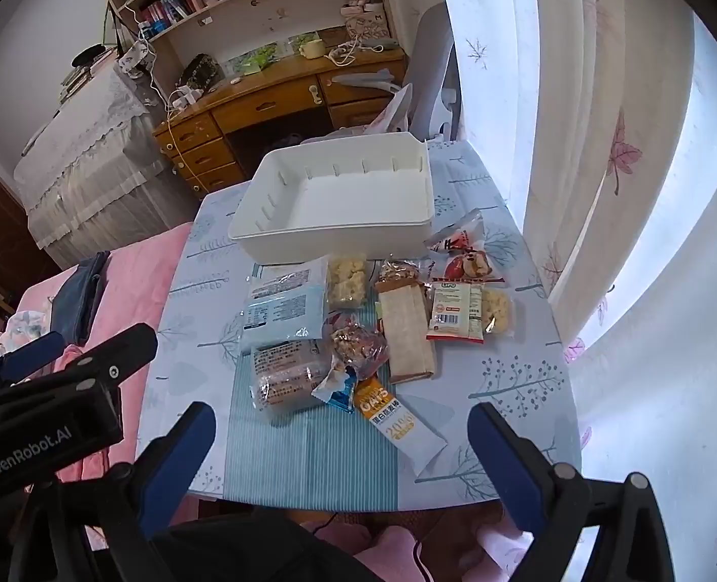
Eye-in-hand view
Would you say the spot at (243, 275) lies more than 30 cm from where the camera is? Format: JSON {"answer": true}
